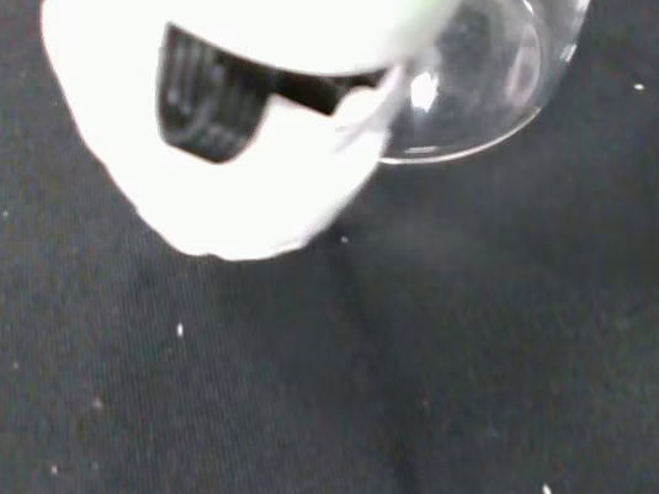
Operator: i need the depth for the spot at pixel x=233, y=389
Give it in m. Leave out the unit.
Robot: 0.119
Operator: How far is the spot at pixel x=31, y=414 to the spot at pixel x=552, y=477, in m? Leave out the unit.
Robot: 0.080
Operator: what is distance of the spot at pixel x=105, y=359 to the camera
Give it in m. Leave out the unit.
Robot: 0.123
